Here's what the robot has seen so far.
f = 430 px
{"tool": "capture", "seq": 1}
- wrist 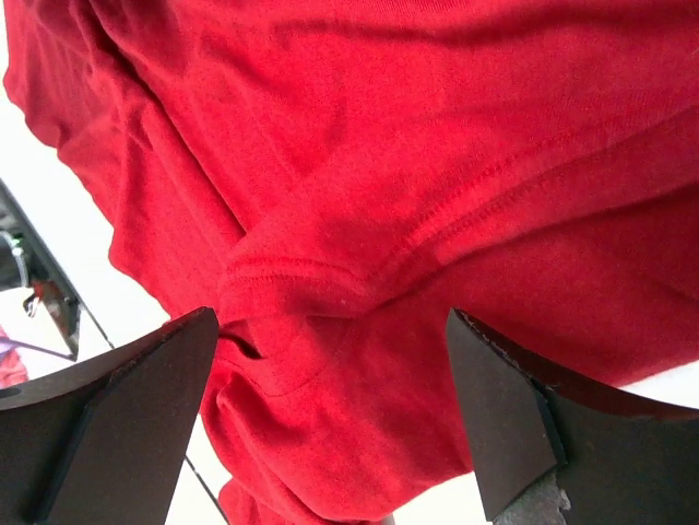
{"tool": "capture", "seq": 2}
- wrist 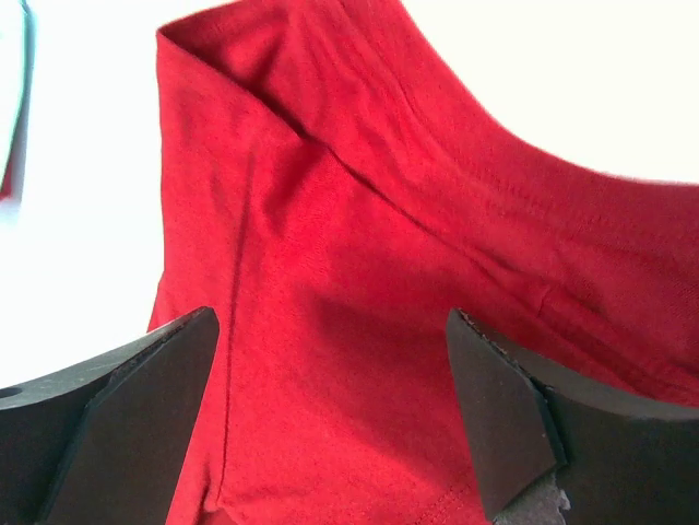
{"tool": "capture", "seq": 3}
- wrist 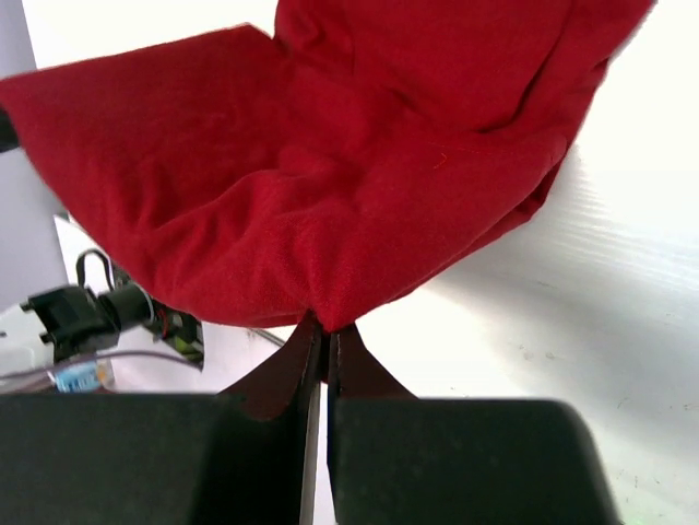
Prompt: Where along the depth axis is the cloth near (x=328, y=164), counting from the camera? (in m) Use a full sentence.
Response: The photo places the cloth near (x=328, y=164) at a depth of 0.232m.

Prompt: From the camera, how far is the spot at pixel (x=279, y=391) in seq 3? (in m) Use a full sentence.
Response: The camera is separated from the spot at pixel (x=279, y=391) in seq 3 by 0.076m.

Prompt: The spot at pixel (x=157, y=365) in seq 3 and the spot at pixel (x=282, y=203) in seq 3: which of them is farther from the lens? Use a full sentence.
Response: Between the spot at pixel (x=157, y=365) in seq 3 and the spot at pixel (x=282, y=203) in seq 3, the object deeper in the scene is the spot at pixel (x=157, y=365) in seq 3.

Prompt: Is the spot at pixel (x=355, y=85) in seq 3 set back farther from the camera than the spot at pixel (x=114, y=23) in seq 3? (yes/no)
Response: No

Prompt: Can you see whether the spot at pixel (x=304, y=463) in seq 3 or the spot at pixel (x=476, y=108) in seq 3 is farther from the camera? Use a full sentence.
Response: Between the spot at pixel (x=304, y=463) in seq 3 and the spot at pixel (x=476, y=108) in seq 3, the greater distance from the camera belongs to the spot at pixel (x=476, y=108) in seq 3.

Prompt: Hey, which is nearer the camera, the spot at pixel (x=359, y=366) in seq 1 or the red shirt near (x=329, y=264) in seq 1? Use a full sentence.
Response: Between the red shirt near (x=329, y=264) in seq 1 and the spot at pixel (x=359, y=366) in seq 1, the nearer to the camera turns out to be the red shirt near (x=329, y=264) in seq 1.

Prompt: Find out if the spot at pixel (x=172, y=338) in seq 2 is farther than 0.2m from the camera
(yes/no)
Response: No

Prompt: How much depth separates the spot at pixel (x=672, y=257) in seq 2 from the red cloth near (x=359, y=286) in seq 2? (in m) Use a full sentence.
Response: Behind the spot at pixel (x=672, y=257) in seq 2, at a greater camera distance, sits the red cloth near (x=359, y=286) in seq 2, by 0.040m.

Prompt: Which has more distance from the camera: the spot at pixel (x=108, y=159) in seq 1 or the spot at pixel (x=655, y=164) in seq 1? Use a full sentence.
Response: Of the spot at pixel (x=655, y=164) in seq 1 and the spot at pixel (x=108, y=159) in seq 1, the one farther from the camera is the spot at pixel (x=108, y=159) in seq 1.

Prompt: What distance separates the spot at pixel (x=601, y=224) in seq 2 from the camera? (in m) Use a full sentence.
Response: The estimated depth of the spot at pixel (x=601, y=224) in seq 2 from the camera is 0.128m.

